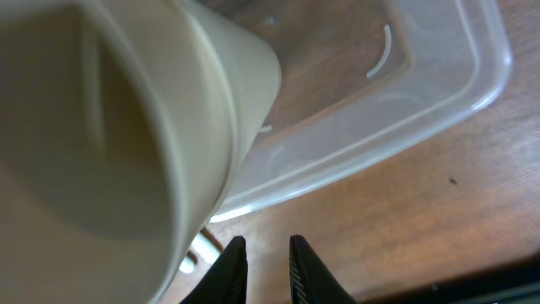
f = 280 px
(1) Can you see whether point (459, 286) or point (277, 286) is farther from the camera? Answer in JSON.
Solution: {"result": "point (277, 286)"}
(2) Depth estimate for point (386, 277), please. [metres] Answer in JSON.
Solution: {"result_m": 0.285}
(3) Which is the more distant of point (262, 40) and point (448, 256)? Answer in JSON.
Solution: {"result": "point (448, 256)"}
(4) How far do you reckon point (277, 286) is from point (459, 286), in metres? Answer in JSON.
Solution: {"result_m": 0.189}
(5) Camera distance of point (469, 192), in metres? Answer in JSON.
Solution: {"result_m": 0.236}
